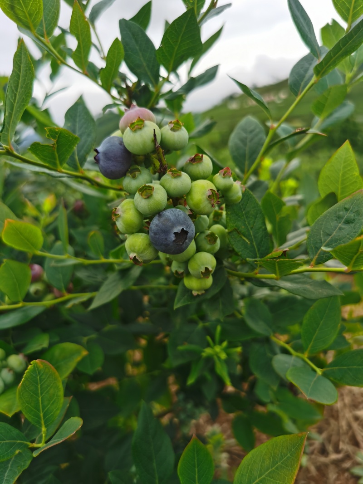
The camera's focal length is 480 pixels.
How far is the blurred leaf at column 81, row 130 from me, looking through this camera in cm? Roughly is fine. Write numbers in words.
Twenty-one centimetres.
Estimate the real-world distance between the dark purple blueberry at column 171, row 231 and the unripe green blueberry at column 141, row 137. (Unit: cm) Roughly is fine. Write numbers in words.
Four centimetres.
Camera-wise, the unripe green blueberry at column 141, row 137 or the point at column 88, row 400, which is closer?
The unripe green blueberry at column 141, row 137.
Say the depth of the blueberry cluster at column 169, row 199. (Unit: cm) Roughly is fine. Write numbers in words.
Seventeen centimetres.
